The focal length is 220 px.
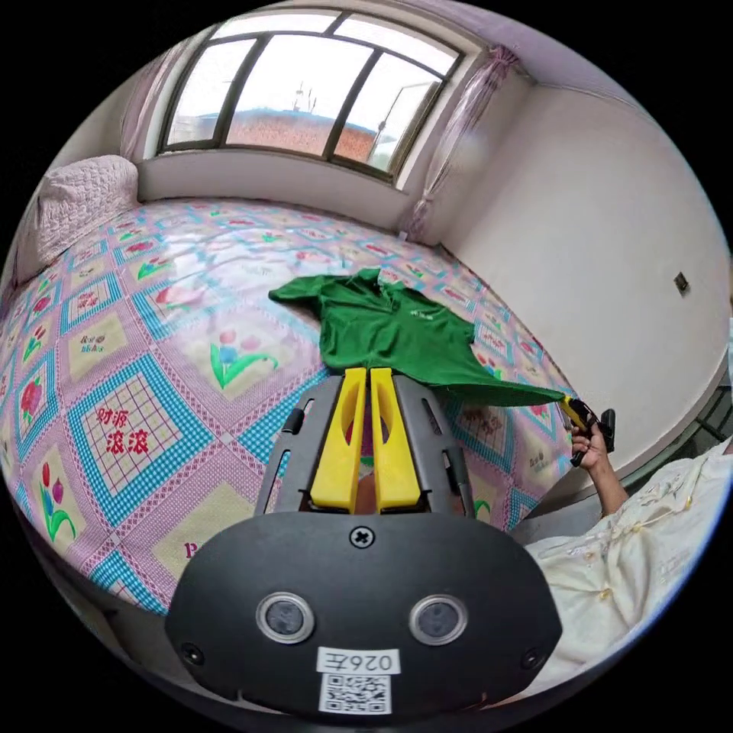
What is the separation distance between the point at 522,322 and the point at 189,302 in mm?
1881

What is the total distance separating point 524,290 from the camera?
4.275 feet

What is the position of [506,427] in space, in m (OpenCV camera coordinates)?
(0.423, 0.170, 0.576)

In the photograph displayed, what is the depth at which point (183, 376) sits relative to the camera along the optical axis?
33.8cm

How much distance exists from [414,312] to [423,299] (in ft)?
0.410

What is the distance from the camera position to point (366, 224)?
1.687 m

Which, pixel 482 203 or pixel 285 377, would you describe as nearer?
pixel 285 377

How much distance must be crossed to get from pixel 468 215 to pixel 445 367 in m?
1.933

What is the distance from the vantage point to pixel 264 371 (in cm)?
41.9

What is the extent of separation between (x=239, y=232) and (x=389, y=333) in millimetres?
962

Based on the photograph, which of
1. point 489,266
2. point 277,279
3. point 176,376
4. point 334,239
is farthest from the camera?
point 489,266

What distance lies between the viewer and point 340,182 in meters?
1.360

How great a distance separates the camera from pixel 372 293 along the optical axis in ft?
2.547

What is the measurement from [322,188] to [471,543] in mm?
2103

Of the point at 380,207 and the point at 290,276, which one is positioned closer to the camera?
the point at 290,276

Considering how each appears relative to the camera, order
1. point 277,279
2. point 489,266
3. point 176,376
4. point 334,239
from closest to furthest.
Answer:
point 176,376
point 277,279
point 334,239
point 489,266

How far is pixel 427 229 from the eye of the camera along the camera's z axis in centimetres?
183.0

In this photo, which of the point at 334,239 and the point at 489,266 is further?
the point at 489,266

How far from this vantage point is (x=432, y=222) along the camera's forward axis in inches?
69.66

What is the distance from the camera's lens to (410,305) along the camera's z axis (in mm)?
806

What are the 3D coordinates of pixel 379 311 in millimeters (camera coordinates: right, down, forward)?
(32, -202, 695)

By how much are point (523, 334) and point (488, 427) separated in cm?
107.1

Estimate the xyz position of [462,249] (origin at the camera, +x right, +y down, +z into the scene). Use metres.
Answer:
(0.882, -1.174, 1.752)
